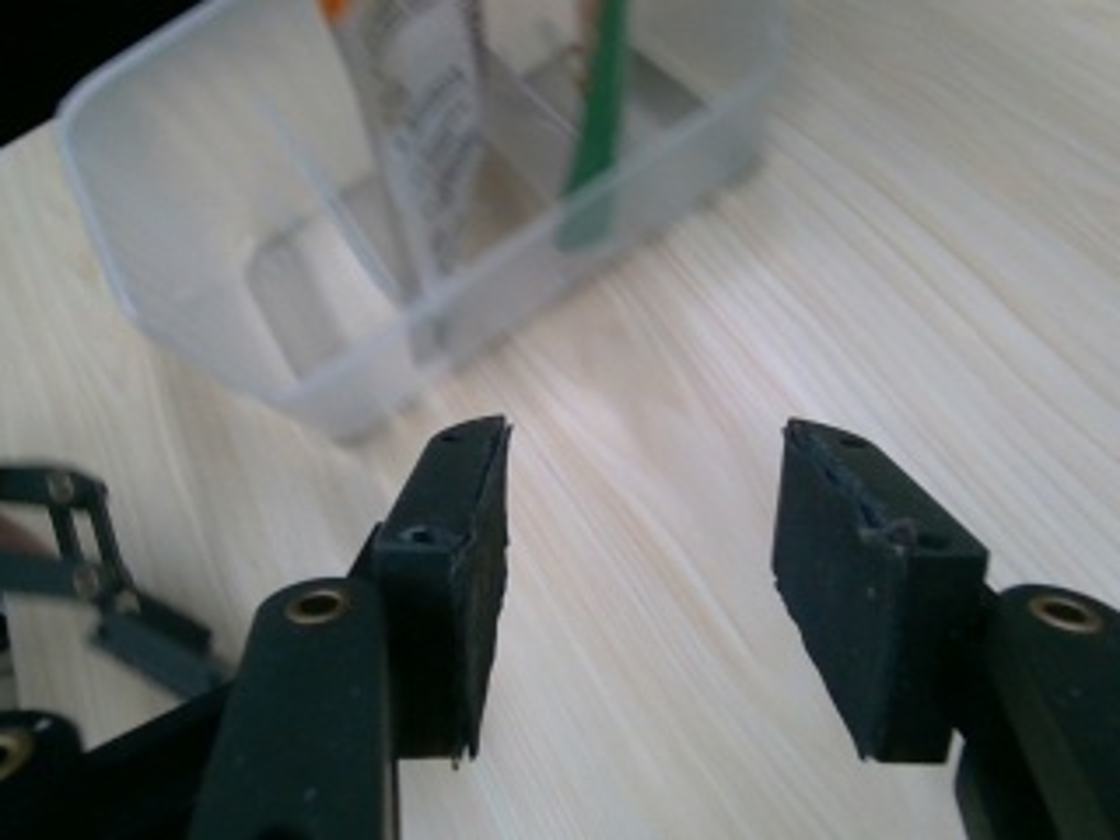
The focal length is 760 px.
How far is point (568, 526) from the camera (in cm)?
25.6
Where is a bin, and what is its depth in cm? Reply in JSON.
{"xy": [229, 264], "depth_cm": 34.0}
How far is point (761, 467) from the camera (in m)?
0.249
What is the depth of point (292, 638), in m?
0.062
